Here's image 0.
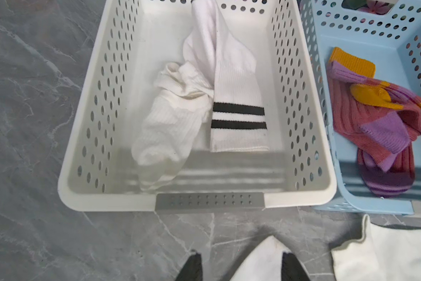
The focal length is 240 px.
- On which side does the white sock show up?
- right
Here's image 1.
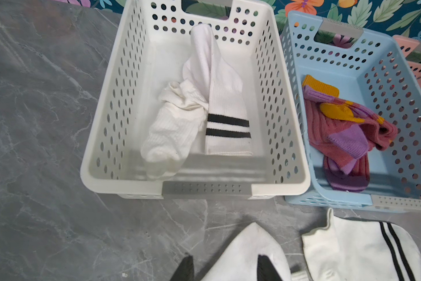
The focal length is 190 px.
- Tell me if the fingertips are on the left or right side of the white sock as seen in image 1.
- left
